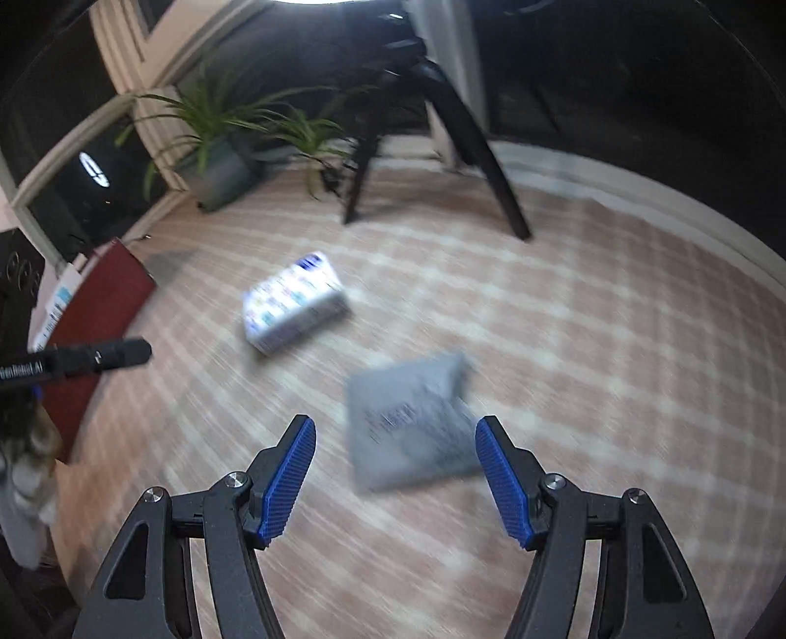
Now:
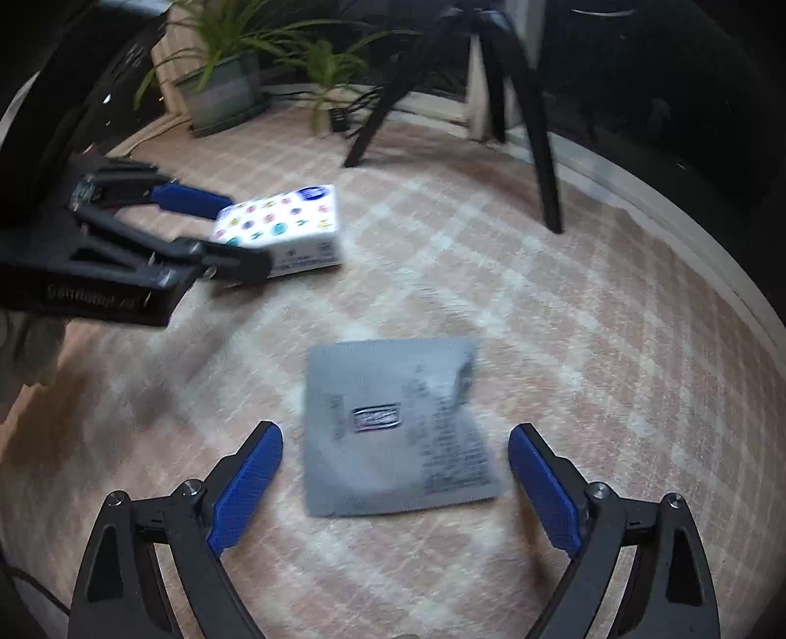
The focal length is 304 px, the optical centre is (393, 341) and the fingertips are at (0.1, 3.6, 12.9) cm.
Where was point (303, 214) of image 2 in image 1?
[310, 281]
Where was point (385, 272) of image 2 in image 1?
[389, 309]
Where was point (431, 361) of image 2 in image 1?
[427, 372]
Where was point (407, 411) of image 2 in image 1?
[417, 410]
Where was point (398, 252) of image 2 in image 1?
[396, 291]
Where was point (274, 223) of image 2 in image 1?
[291, 293]
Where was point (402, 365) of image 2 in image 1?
[408, 378]
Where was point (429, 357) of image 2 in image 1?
[425, 369]
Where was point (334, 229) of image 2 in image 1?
[339, 287]
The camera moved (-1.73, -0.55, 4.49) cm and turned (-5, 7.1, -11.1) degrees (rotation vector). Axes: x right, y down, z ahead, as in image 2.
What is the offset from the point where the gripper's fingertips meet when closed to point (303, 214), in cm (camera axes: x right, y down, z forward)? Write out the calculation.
In image 1: (310, 281)
Lens distortion: too large to triangulate
Depth by eye: about 14.2 cm
Right of the camera: about -4.7 cm
Down from the camera: about -6.6 cm
Offset = (right, down, depth) - fingertips = (-4.7, -6.6, 14.2) - (0.1, 3.6, 12.9) = (-4.8, -10.2, 1.3) cm
Between the fingers? no
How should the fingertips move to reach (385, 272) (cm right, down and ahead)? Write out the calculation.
In image 1: (389, 309)
Lens distortion: small
With the camera's turn undone = (389, 309) rotated by (5, -7.1, 11.1) degrees = (360, 278)
Shift in x = 360 - 385 = -25 px
Pixels from centre = 360 - 393 = -33 px
Depth = (focal length * move right - pixels from centre * move ahead) / shift = (304 * (-1.73) - (-33) * 4.49) / (-25) = (-525.92 - (-148.17)) / (-25) = -377.75 / (-25) = 15.1 cm
Right of the camera = (x - centre x) * depth / focal length = (385 - 393) * 15.1 / 304 = -0.4 cm
Down from the camera = (y - centre y) * depth / focal length = (272 - 341) * 15.1 / 304 = -3.4 cm
Offset = (right, down, depth) - fingertips = (-0.4, -3.4, 15.1) - (0.1, 3.6, 12.9) = (-0.5, -7.0, 2.2) cm
Between the fingers? no
